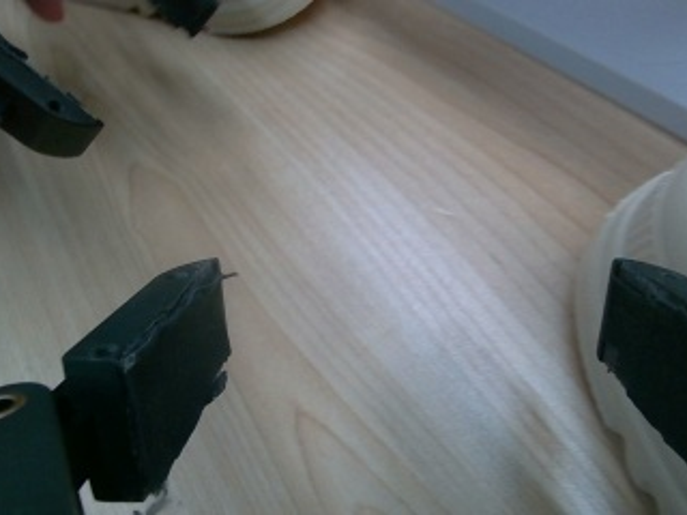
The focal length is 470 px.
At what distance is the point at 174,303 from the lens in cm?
7.5

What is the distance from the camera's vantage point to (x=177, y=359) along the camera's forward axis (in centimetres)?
7.3

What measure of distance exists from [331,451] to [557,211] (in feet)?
0.359

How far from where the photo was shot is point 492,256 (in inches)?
6.10

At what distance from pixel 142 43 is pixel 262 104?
85 millimetres

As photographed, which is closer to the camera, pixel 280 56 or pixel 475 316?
pixel 475 316

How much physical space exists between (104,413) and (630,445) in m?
0.123

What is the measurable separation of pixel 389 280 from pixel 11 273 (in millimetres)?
142

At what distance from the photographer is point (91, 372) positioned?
0.202 ft

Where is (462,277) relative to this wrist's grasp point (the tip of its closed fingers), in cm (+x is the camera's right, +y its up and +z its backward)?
(2.3, 0.0, -4.1)

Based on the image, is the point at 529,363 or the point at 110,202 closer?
the point at 529,363

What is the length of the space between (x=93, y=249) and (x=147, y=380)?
136mm

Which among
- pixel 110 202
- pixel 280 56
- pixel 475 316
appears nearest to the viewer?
pixel 475 316

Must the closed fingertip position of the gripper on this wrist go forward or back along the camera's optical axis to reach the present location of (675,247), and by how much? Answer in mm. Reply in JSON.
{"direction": "back", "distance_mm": 18}

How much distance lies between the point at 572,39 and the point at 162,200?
180 millimetres

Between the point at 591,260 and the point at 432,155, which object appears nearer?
the point at 591,260

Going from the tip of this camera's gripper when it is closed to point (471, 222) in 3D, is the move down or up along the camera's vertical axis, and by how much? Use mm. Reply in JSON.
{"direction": "up", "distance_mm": 19}

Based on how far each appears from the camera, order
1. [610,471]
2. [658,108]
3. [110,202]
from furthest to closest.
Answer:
[110,202]
[658,108]
[610,471]

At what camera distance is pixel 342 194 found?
0.177m

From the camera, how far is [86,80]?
0.234m

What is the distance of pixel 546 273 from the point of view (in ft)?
0.488

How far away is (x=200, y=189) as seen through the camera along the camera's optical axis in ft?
0.619

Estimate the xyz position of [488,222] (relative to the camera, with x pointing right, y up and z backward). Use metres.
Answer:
(0.051, 0.012, -0.162)

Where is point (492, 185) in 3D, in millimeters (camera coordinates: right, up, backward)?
(55, 27, -169)

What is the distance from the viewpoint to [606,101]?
18.1cm

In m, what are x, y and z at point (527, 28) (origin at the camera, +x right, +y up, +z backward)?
(0.079, 0.099, -0.195)

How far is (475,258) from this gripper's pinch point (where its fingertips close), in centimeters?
5.2
